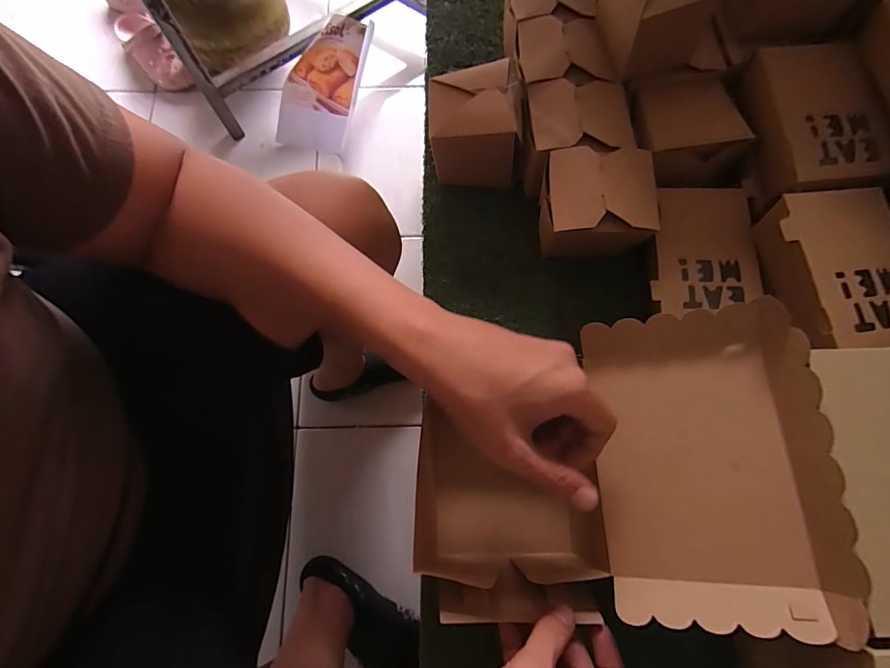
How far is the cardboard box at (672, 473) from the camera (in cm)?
33.9
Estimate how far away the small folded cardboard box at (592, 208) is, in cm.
42.6
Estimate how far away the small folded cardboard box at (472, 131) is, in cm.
44.7
